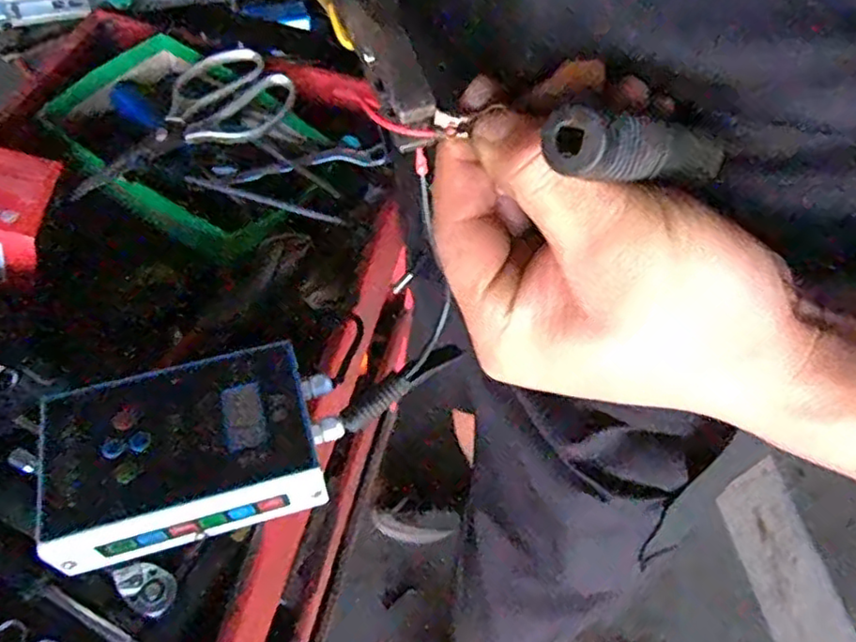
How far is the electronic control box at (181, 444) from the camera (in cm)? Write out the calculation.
Edges: (37, 488), (312, 423)
True size ≈ 16.3 cm
Size in pixels = sqrt((312 - 37)^2 + (488 - 423)^2) = 283 px
Focal length ≈ 650 px
Depth = focal length * true size / size in pixels = 650 * 16.3 / 283 = 37.4 cm
